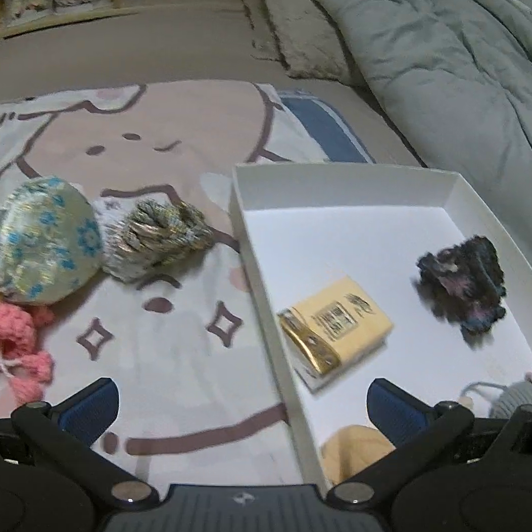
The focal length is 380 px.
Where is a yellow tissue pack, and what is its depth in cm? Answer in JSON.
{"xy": [334, 327], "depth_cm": 24.5}
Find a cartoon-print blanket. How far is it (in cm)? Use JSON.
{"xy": [177, 339], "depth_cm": 26.7}
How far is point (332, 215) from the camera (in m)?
0.35
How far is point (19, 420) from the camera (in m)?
0.08
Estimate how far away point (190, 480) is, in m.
0.20
